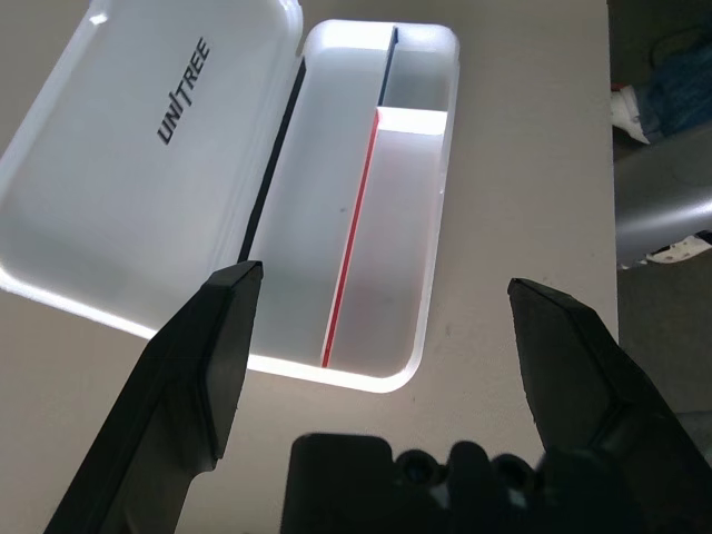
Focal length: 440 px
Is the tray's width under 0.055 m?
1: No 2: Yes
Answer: 1
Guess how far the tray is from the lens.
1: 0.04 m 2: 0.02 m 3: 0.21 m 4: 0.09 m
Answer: 3
